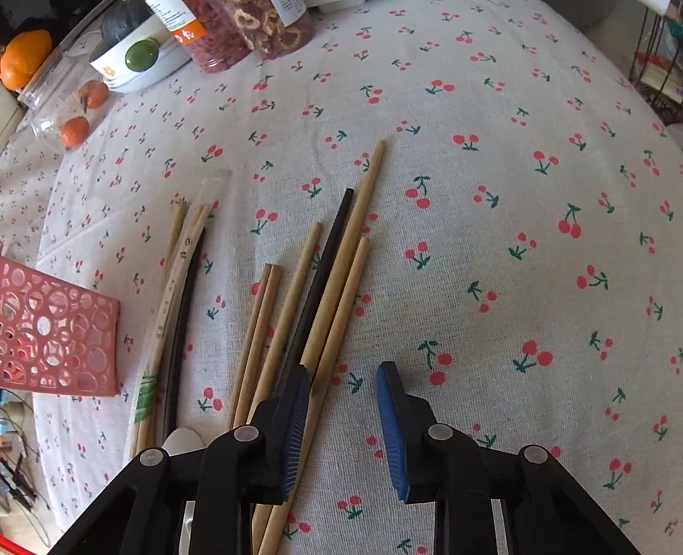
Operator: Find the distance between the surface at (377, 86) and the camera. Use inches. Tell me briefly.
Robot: Along the camera's viewing axis, the surface at (377, 86) is 6.5 inches out.
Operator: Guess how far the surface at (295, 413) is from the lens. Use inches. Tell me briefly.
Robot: The z-distance from the camera to the surface at (295, 413) is 3.7 inches.
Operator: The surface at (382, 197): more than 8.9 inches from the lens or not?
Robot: no
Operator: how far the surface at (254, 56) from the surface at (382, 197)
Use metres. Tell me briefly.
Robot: The distance from the surface at (254, 56) to the surface at (382, 197) is 0.191 metres.
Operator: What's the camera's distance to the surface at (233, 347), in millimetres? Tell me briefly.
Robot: Relative to the camera, the surface at (233, 347) sits at a depth of 145 millimetres.
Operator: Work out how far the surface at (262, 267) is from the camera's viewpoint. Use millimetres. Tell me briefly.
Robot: The surface at (262, 267) is at a depth of 153 millimetres.
